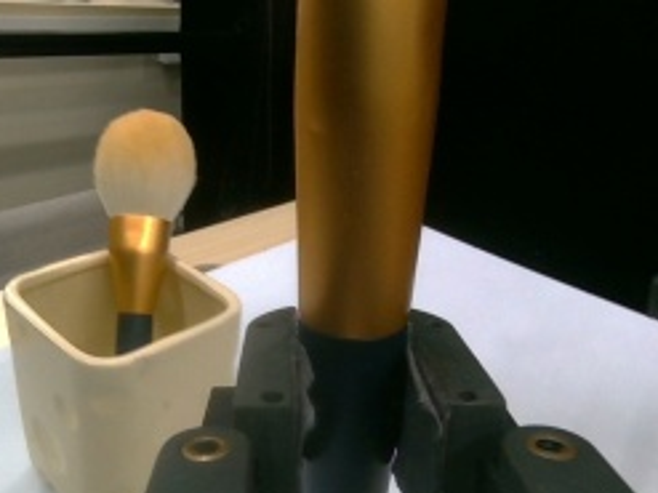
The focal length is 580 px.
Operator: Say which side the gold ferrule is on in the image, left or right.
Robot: Left
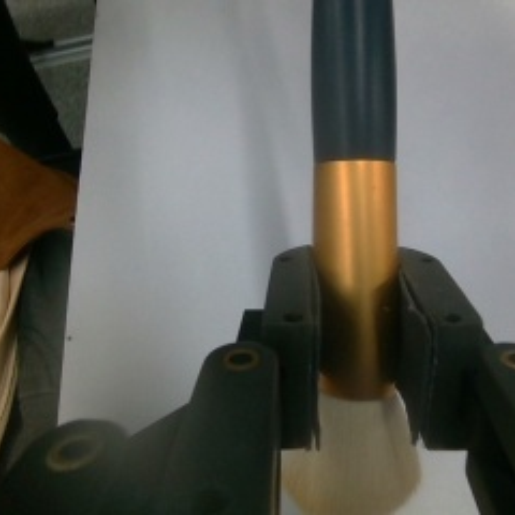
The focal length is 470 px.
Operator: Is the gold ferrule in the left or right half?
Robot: Right
